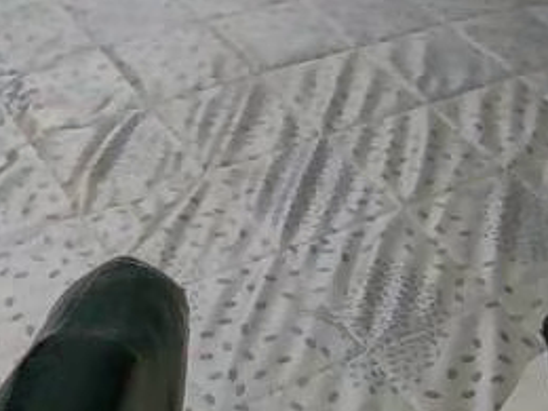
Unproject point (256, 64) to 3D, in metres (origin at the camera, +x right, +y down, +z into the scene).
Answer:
(-0.015, -0.123, 0.773)

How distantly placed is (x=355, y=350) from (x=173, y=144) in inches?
9.59

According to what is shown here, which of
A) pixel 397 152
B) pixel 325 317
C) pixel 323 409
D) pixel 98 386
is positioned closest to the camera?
pixel 98 386

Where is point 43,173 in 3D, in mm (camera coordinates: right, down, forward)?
(-173, -23, 660)

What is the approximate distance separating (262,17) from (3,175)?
303 mm

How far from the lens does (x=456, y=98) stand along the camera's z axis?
74.5 cm

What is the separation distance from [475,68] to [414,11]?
0.347 ft

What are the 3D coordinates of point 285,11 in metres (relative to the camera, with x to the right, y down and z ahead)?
(0.012, -0.184, 0.844)

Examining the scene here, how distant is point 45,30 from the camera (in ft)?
2.66

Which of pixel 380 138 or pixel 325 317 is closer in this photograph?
pixel 325 317

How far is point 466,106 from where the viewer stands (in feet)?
2.41

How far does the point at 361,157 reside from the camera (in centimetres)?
67.9

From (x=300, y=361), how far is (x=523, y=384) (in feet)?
0.52

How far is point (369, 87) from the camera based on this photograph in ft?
2.47

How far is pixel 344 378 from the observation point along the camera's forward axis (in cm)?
51.9

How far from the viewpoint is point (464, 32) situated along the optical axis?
0.82 meters

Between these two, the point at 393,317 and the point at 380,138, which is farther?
the point at 380,138

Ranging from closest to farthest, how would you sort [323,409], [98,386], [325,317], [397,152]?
[98,386] → [323,409] → [325,317] → [397,152]

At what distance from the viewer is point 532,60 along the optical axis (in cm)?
79.3

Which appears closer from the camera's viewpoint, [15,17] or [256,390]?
[256,390]

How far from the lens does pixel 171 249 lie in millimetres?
600

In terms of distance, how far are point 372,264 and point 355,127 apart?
15.6cm
